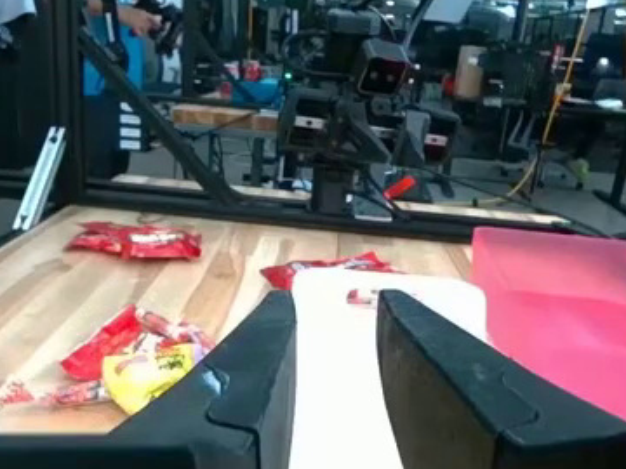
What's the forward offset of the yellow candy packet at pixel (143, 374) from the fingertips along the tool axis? approx. 22.1 cm
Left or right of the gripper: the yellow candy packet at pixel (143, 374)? left
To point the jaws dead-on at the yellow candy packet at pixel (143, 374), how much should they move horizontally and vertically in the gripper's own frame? 11.3 cm to the left; 16.9 cm down
